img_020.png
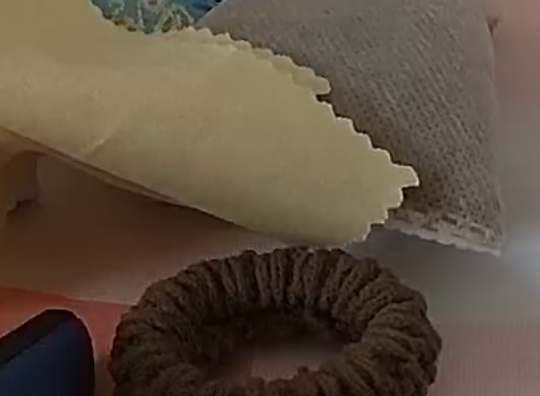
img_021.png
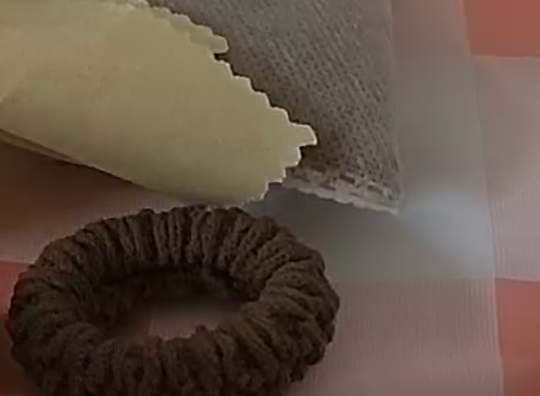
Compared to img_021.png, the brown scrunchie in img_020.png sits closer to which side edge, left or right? Right.
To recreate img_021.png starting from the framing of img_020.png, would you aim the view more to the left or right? Right.
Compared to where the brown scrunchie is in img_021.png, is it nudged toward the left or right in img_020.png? Right.
